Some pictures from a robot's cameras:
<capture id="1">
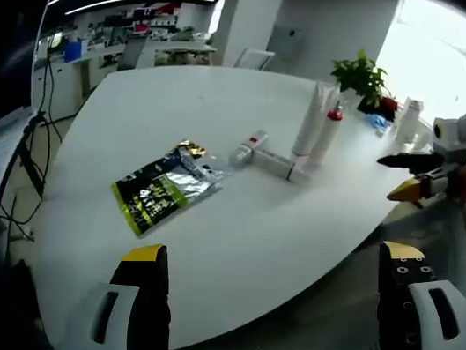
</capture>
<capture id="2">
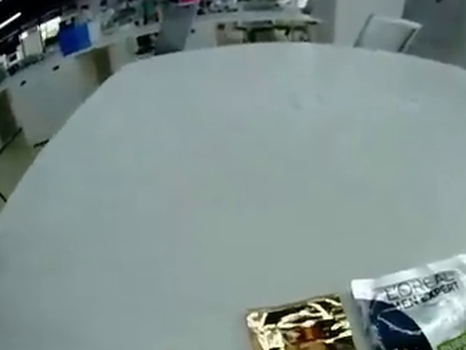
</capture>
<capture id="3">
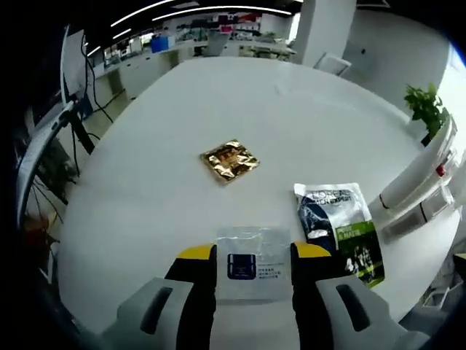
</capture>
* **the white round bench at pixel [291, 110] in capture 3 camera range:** 31 centimetres.
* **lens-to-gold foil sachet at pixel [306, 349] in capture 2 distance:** 14 centimetres.
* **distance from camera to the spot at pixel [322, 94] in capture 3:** 41 centimetres.
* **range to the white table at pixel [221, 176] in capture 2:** 29 centimetres.
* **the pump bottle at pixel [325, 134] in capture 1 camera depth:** 34 centimetres.
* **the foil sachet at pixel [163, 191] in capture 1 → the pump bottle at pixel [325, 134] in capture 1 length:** 32 centimetres.
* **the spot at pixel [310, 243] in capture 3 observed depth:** 15 centimetres.
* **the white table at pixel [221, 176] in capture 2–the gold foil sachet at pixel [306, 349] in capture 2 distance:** 18 centimetres.
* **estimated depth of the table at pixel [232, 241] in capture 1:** 24 centimetres.
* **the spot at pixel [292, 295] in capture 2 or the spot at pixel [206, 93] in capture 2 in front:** The spot at pixel [292, 295] in capture 2.
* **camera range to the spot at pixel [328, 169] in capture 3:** 21 centimetres.
